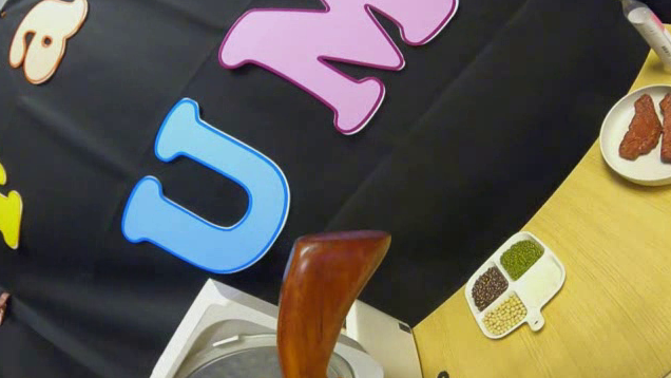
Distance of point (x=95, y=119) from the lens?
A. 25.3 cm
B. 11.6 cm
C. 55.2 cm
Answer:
C
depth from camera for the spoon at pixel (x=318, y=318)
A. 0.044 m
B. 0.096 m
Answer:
B
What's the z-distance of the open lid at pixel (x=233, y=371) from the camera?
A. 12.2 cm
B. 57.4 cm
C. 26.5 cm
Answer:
C
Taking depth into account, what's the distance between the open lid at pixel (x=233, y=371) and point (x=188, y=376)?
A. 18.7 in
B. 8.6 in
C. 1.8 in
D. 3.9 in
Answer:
C
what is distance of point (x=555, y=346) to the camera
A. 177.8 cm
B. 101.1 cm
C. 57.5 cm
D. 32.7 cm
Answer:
D
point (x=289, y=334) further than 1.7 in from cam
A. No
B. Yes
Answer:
B
